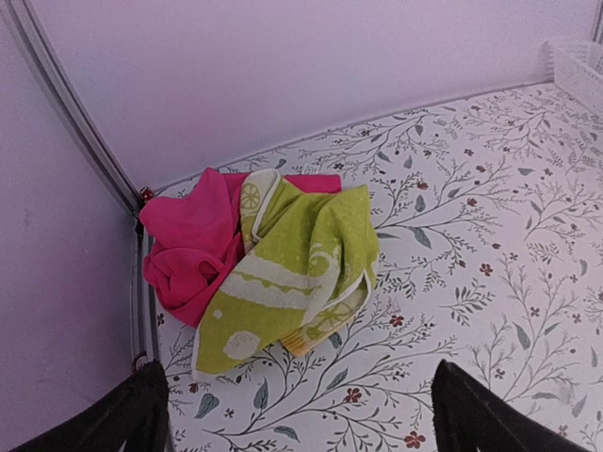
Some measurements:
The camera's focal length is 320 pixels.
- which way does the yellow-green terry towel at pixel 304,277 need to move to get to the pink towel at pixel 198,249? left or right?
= left
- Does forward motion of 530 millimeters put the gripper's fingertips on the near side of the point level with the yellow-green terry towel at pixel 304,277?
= No.
